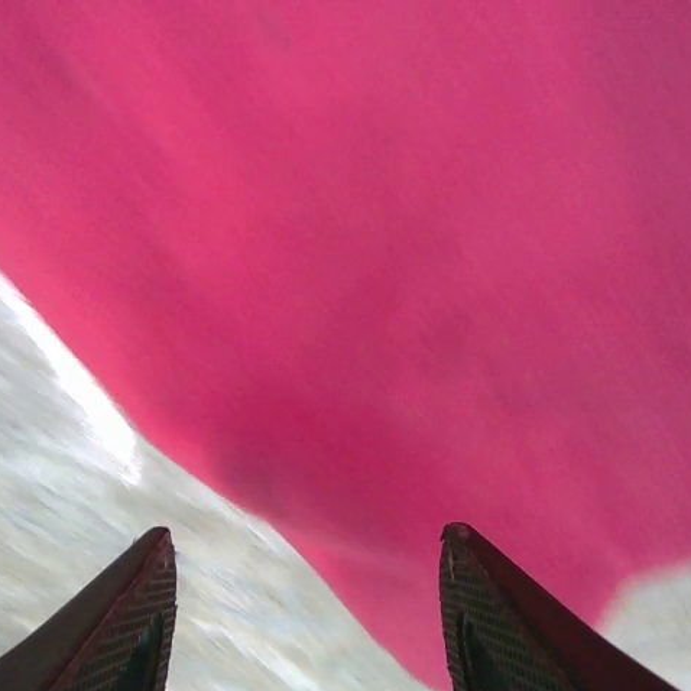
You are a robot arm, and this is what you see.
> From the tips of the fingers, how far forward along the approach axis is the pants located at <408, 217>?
4.7 cm
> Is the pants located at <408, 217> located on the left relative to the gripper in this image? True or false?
False
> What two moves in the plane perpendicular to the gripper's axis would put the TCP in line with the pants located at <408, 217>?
2.1 cm right and 4.6 cm up
